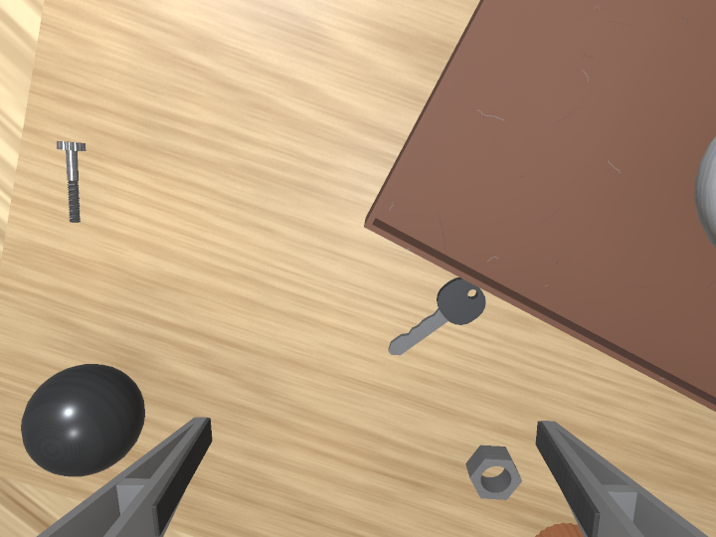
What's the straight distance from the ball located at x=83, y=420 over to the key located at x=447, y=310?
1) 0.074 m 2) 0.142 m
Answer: 2) 0.142 m
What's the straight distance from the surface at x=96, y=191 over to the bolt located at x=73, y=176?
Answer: 0.010 m
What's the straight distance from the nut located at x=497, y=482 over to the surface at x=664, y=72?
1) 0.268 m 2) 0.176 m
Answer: 2) 0.176 m
